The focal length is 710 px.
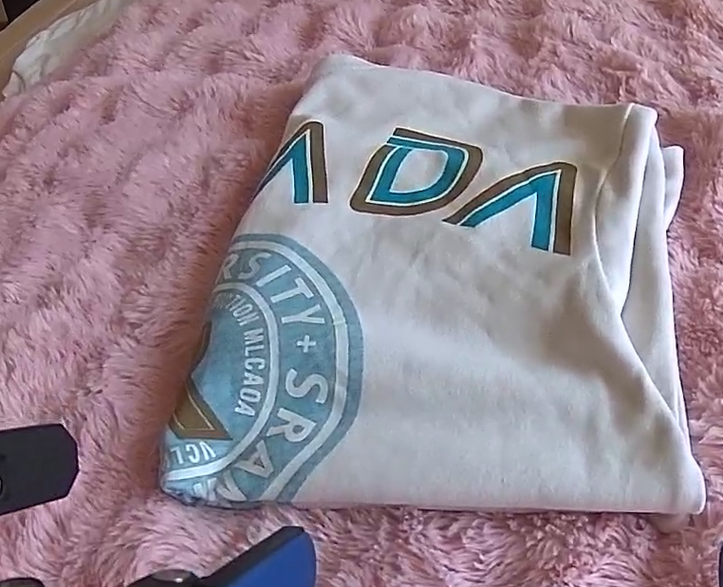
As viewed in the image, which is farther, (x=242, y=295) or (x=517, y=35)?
(x=517, y=35)

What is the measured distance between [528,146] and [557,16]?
22.7cm

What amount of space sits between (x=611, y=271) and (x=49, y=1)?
1.244 m

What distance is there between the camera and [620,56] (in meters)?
0.517

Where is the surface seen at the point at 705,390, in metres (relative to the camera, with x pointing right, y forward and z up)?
(0.161, 0.304, -0.044)

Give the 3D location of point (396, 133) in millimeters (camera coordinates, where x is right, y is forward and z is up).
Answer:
(20, 450, 103)

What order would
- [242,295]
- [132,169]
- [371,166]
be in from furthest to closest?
[132,169] > [371,166] > [242,295]

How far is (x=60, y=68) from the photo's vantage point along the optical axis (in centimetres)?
68.2

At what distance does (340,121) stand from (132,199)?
154 millimetres

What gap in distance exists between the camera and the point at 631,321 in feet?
1.016

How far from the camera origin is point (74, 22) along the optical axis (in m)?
0.919

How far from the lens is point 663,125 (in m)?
0.455

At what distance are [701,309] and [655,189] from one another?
0.074m

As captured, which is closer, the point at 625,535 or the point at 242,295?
the point at 625,535

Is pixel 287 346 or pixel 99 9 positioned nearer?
pixel 287 346

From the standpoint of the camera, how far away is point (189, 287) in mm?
410

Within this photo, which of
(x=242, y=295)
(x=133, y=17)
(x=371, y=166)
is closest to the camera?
(x=242, y=295)

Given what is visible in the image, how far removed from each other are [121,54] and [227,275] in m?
0.405

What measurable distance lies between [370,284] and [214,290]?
0.084 meters

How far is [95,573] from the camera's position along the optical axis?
29.4 cm

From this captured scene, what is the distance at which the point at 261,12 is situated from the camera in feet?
2.257

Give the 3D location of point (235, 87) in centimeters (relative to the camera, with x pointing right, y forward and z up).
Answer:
(-10.8, 56.5, 17.0)

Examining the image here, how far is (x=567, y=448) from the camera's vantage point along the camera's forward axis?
28.2 cm
